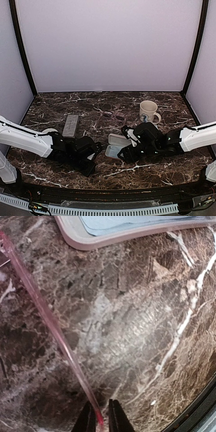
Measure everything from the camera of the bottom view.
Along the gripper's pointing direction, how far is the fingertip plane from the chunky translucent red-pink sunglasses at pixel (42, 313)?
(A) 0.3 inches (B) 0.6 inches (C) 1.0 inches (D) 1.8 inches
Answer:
C
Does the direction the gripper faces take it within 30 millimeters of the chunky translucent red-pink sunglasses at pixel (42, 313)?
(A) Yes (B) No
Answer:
B
